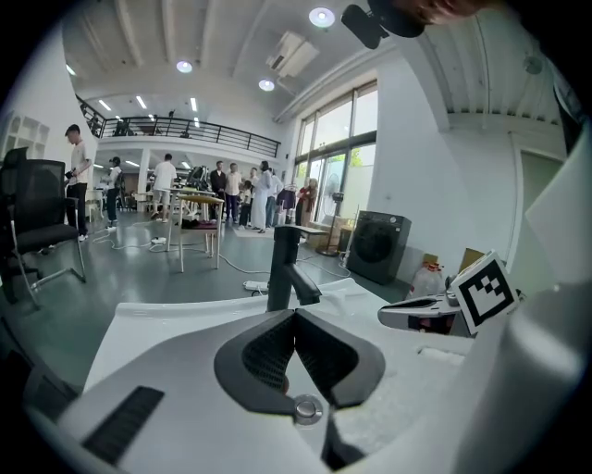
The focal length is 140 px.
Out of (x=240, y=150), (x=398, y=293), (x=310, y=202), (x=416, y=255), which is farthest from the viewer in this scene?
(x=240, y=150)

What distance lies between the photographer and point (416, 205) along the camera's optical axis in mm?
1669

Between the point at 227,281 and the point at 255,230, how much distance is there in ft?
7.712

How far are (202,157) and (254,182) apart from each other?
323.8 centimetres

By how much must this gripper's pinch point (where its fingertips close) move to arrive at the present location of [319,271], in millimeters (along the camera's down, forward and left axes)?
(378, 1599, -297)

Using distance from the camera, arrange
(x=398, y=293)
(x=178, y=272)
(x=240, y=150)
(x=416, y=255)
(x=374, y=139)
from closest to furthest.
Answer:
(x=178, y=272) < (x=398, y=293) < (x=416, y=255) < (x=374, y=139) < (x=240, y=150)

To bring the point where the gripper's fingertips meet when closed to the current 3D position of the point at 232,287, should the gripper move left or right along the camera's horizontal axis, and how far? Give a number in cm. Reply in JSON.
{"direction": "left", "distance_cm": 52.0}

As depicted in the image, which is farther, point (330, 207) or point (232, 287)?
point (330, 207)

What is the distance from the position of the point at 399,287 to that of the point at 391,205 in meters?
1.294

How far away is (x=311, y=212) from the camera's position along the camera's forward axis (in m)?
3.491

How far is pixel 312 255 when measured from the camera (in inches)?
89.08

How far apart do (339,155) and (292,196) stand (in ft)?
6.339

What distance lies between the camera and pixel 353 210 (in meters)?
3.005

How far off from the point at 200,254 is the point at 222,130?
5323 millimetres

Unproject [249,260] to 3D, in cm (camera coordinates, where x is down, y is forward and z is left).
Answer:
(28.0, 162.5, 55.6)

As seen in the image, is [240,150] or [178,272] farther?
[240,150]

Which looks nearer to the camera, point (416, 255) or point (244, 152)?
point (416, 255)

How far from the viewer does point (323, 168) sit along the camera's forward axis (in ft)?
12.262

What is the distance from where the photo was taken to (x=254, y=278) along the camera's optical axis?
1.260 metres

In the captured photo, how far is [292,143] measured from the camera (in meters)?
4.660

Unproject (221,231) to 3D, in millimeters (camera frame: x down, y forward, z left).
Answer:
(-113, 2668, 1513)

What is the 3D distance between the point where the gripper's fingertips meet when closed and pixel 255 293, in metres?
1.046

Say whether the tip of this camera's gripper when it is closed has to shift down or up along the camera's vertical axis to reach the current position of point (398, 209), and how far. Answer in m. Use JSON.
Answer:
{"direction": "up", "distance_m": 0.498}

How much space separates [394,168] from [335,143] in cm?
192.7

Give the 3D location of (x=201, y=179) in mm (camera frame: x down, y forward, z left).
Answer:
(-797, 1614, 1284)

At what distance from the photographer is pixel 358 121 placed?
8.820 ft

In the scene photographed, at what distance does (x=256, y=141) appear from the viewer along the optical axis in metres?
4.910
